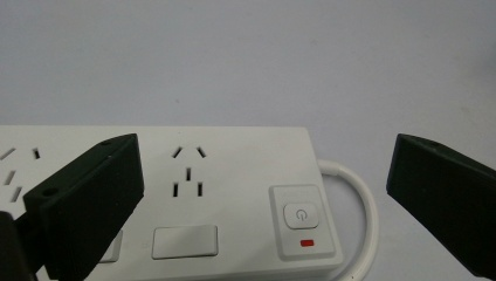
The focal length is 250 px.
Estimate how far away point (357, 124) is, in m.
0.208
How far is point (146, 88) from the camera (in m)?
0.203
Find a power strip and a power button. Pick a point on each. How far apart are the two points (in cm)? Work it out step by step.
Power strip: pixel (229, 220), depth ~ 12.5 cm
Power button: pixel (300, 212), depth ~ 12.9 cm
Offset across the image ~ 3.6 cm
Depth offset = 12.9 - 12.5 = 0.4 cm
Straight-line distance = sqrt(offset across the image**2 + depth offset**2) = sqrt(3.6**2 + 0.4**2) = 3.6 cm
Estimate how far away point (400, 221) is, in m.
0.162
